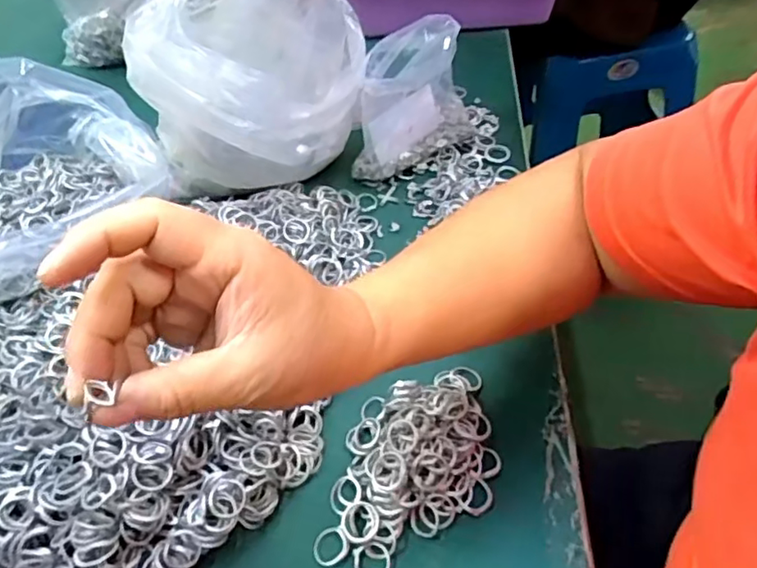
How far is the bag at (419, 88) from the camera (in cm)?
56.3
